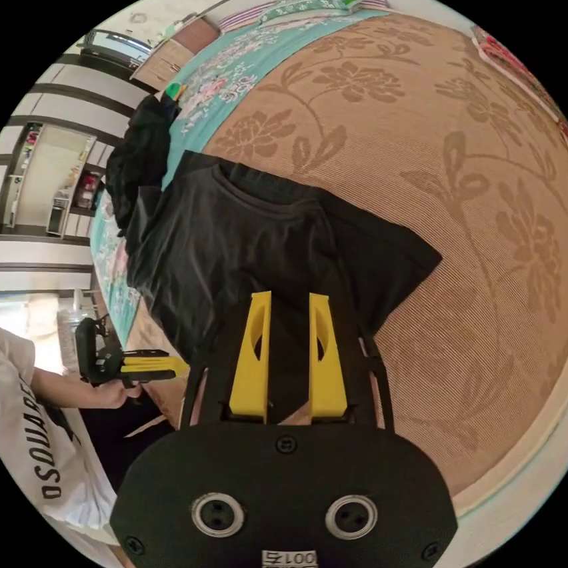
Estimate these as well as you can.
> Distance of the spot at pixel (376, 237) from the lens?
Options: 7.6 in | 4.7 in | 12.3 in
7.6 in
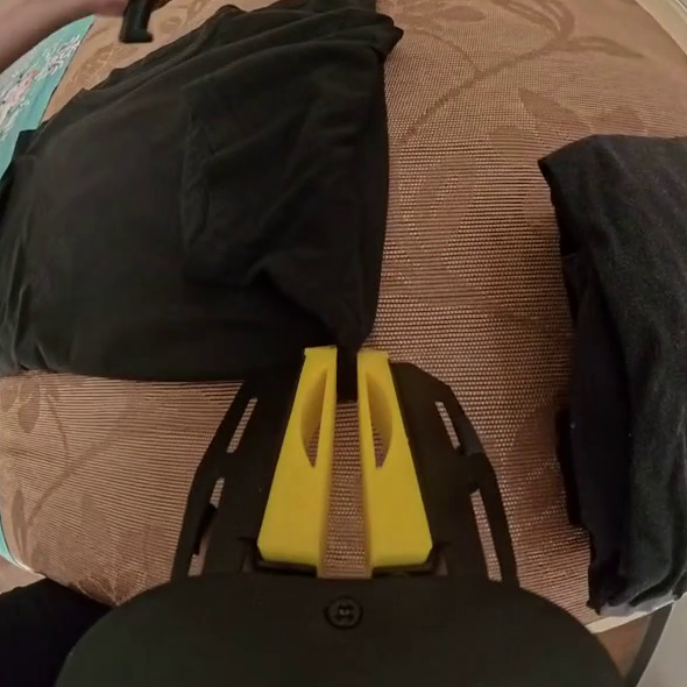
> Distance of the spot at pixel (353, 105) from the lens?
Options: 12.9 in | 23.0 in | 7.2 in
7.2 in
